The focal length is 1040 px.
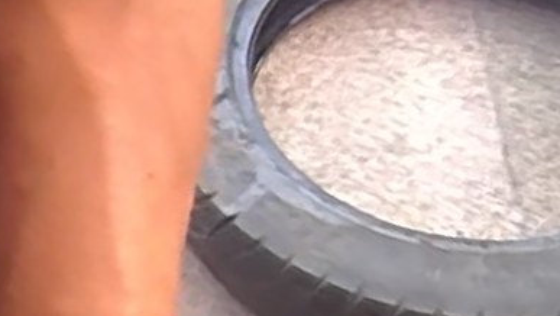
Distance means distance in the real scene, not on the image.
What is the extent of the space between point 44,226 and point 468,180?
36.6 cm

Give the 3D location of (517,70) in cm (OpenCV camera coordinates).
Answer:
(15.1, -5.5, 65.2)

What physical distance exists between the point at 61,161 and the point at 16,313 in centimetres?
4.1

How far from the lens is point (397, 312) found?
0.472 meters

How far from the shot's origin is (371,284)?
1.554ft

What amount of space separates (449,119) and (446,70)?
0.043 metres

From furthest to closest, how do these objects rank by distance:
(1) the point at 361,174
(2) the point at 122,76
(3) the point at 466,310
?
(1) the point at 361,174, (3) the point at 466,310, (2) the point at 122,76

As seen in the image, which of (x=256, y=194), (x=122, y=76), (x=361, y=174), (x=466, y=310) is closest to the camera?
(x=122, y=76)

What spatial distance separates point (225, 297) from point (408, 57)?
209 millimetres

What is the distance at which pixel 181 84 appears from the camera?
0.287 meters

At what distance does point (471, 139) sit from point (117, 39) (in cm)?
37.6

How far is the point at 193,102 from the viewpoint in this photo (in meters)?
0.291

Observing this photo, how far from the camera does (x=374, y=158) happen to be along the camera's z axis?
607mm

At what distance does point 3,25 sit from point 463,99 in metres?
0.403

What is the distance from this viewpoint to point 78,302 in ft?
0.885

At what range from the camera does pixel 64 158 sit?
0.271 m

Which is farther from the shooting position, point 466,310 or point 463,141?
point 463,141

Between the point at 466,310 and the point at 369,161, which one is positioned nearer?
the point at 466,310

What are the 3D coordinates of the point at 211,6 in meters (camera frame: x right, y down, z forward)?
(-0.019, -0.043, 0.293)

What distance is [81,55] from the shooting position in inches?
10.76

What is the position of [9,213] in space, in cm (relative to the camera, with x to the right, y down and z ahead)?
(-7.1, 1.5, 27.8)

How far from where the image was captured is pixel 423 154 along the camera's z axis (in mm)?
608

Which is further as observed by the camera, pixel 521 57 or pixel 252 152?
pixel 521 57
